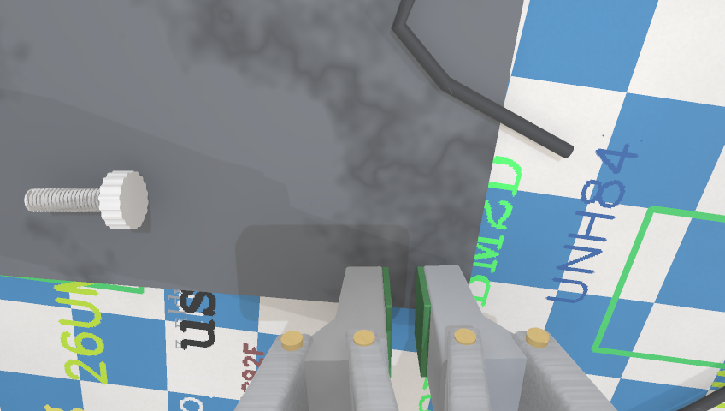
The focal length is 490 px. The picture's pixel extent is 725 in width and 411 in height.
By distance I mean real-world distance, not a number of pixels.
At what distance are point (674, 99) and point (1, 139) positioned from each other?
0.16 m

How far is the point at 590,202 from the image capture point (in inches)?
4.95

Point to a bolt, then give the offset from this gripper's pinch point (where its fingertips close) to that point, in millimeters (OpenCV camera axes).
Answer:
(112, 199), offset (-69, -28, -23)

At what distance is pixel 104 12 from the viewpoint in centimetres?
11.0

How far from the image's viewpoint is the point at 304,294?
13.8 centimetres

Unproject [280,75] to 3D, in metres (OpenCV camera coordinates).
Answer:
(-0.019, -0.030, 0.114)

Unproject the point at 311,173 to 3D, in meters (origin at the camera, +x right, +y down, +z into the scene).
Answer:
(-0.013, -0.008, 0.124)

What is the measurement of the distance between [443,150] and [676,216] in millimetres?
64

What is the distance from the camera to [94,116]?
12.0 centimetres

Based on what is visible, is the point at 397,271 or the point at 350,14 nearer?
the point at 350,14

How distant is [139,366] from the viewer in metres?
0.15

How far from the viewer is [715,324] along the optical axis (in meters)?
0.14

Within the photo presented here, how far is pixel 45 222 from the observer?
0.13 m

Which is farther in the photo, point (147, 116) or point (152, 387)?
point (152, 387)

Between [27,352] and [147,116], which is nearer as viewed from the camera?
[147,116]

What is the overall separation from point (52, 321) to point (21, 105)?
0.07 m

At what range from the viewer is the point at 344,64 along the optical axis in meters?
0.11

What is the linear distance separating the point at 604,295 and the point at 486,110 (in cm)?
6.6
